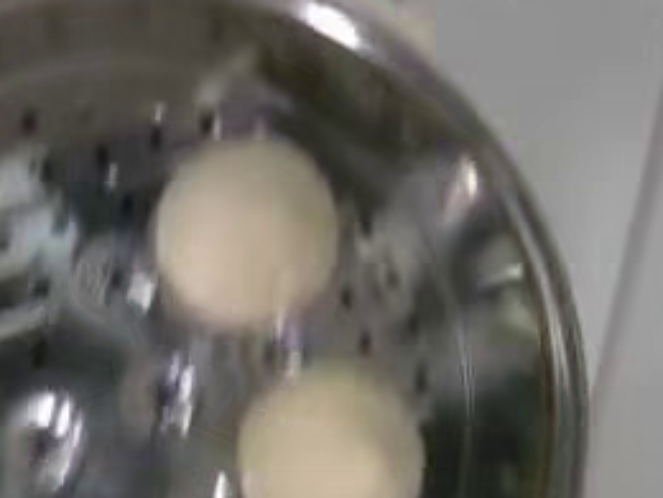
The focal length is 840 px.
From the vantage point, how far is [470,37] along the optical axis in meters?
0.619

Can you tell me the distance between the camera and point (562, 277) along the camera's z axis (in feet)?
1.085

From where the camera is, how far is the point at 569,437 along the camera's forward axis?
0.320 meters

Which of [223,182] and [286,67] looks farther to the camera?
[286,67]

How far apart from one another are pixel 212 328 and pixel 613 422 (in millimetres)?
340

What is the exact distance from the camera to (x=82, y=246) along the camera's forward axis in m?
0.336

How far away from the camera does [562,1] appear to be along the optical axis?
0.656 meters

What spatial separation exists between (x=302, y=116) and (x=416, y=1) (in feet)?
0.868

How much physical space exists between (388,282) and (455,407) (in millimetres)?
62

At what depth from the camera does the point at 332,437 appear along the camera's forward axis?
1.024 ft

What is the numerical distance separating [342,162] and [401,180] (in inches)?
1.08

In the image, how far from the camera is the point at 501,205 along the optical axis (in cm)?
33.3

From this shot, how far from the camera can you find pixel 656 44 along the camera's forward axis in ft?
2.236

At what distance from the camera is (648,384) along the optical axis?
22.13 inches

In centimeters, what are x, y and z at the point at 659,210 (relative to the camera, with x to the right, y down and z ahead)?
(22.6, -2.4, 63.3)

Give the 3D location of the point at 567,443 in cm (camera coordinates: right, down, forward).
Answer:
(8.5, 7.2, 31.9)

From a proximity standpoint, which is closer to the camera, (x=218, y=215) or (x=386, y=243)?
(x=218, y=215)

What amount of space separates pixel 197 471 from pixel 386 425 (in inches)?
3.09

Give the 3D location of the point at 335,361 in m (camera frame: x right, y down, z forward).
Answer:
(0.000, 0.047, 0.350)

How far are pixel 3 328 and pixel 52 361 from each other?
0.077 feet

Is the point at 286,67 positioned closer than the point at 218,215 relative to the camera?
No
